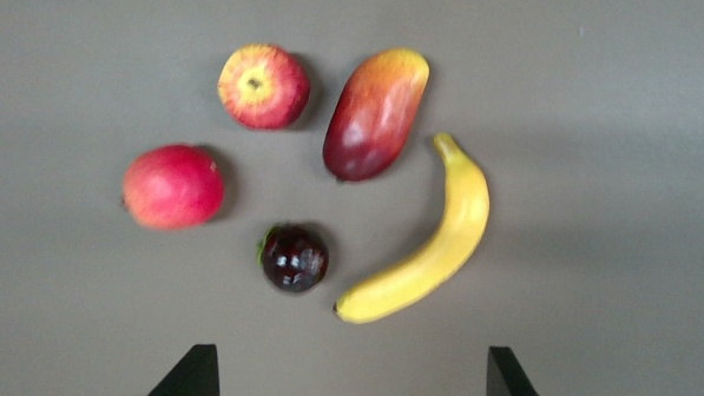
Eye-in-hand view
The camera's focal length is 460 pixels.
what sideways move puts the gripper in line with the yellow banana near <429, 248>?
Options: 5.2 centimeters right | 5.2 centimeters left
5.2 centimeters right
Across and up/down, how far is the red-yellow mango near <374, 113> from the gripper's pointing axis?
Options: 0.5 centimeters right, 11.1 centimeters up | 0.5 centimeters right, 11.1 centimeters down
0.5 centimeters right, 11.1 centimeters up
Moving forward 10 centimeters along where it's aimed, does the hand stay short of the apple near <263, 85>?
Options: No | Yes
Yes
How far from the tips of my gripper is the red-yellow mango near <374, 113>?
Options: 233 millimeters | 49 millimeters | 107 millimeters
233 millimeters
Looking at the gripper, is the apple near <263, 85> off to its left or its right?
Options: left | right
left
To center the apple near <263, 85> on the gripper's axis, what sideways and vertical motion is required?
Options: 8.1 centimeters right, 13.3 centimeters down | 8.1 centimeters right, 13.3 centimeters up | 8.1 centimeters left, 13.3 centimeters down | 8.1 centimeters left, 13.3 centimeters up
8.1 centimeters left, 13.3 centimeters up
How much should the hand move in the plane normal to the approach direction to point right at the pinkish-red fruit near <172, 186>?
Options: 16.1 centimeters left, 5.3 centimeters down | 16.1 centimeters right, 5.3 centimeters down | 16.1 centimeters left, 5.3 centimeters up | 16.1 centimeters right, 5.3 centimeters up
16.1 centimeters left, 5.3 centimeters up
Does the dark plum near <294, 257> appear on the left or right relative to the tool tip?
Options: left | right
left
